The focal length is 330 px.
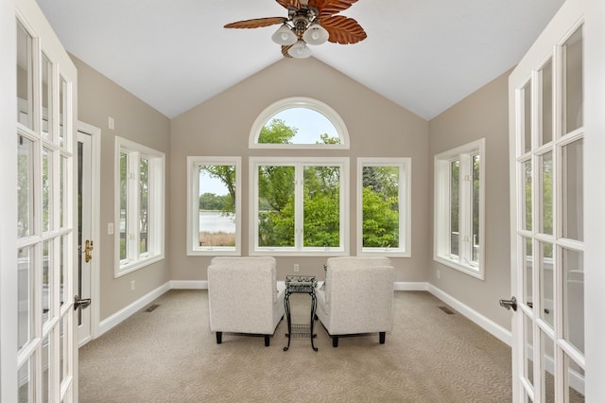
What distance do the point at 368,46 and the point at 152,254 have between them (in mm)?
4063

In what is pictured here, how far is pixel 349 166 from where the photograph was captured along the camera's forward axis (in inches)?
206

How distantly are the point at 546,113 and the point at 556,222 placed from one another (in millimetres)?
398

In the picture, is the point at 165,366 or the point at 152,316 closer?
the point at 165,366

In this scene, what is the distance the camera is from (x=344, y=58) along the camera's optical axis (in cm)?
463

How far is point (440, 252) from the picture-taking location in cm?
491

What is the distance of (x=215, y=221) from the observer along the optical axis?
5.39 m

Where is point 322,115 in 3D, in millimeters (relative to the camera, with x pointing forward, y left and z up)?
(5363, -327, 1377)

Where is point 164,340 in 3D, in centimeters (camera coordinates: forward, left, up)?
(333, 137, -138)

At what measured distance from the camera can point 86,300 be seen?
5.08ft

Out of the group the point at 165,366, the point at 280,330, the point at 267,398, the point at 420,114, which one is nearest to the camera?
the point at 267,398

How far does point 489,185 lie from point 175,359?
3598mm

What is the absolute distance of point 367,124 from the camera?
5.25m

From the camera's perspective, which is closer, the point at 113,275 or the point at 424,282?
the point at 113,275

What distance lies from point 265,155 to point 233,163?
510mm

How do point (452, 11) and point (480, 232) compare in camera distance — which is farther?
point (480, 232)

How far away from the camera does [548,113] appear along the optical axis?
3.89ft

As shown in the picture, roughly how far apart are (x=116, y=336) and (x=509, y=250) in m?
4.05

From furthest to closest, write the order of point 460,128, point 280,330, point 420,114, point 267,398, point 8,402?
point 420,114
point 460,128
point 280,330
point 267,398
point 8,402

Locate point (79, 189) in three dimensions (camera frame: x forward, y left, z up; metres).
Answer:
(3.31, 2.21, 0.12)

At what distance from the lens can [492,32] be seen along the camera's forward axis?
2912 mm

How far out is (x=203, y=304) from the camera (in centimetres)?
450

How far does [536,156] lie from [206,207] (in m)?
4.79
